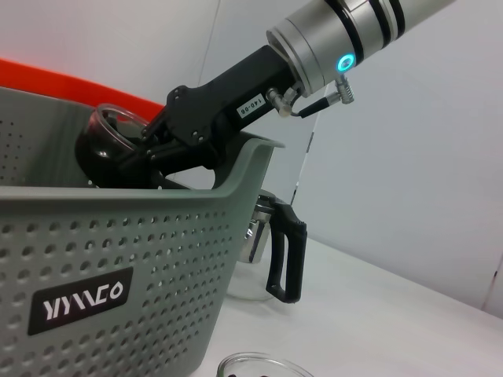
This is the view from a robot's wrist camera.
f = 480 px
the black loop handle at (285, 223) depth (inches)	20.8
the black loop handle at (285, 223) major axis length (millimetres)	108
